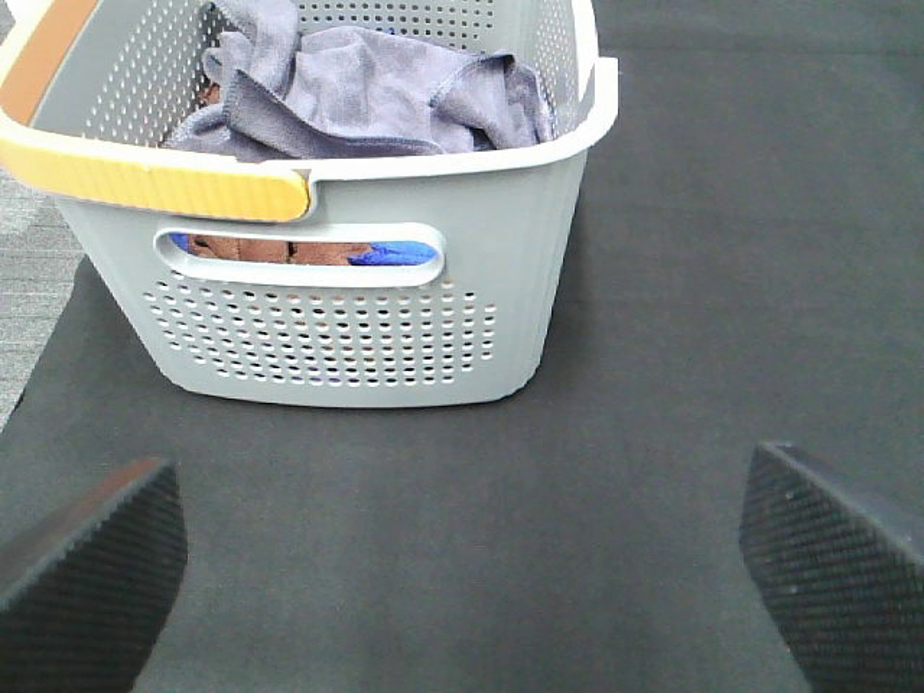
the greyish-lavender towel located at 378,98 L/R of the gripper ... Left
the blue cloth located at 394,254 left/right of gripper ... Left
the grey perforated basket located at 361,325 camera depth ... 13.5in
jaw tips to the blue cloth located at 394,254 forward along the tool axis ... 11.1in
the greyish-lavender towel located at 378,98 forward separation from the gripper tips along the approach axis ... 16.5in
the greyish-lavender towel located at 378,98 vertical misalignment, end effector frame ... Up by 1.4in
